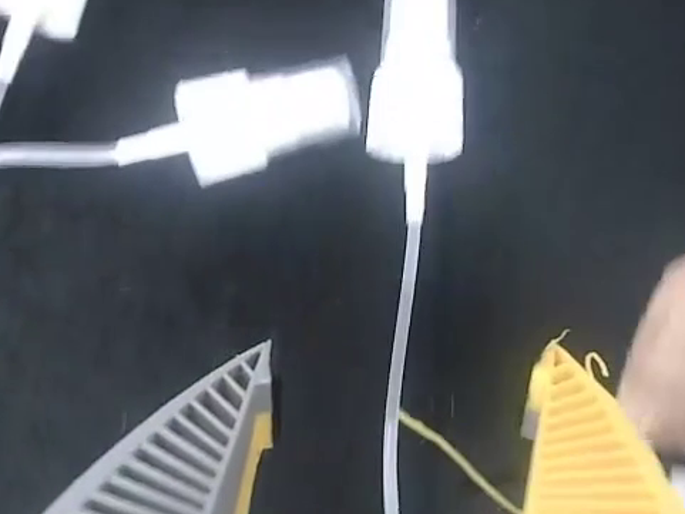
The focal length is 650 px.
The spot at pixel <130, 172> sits 18.7 cm from the camera.
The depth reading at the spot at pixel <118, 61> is 19.2 cm.
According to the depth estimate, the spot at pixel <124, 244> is 18.3 cm from the camera.
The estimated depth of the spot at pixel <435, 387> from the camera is 17.2 cm.
